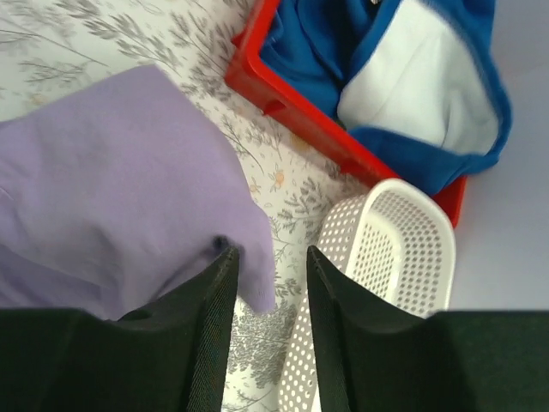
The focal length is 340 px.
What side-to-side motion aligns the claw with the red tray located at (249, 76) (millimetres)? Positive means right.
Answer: -23
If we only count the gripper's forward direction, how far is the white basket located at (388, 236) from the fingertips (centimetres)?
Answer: 23.8
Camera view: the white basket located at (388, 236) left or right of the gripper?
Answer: right
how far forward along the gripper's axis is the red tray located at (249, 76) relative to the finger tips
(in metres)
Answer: 0.212
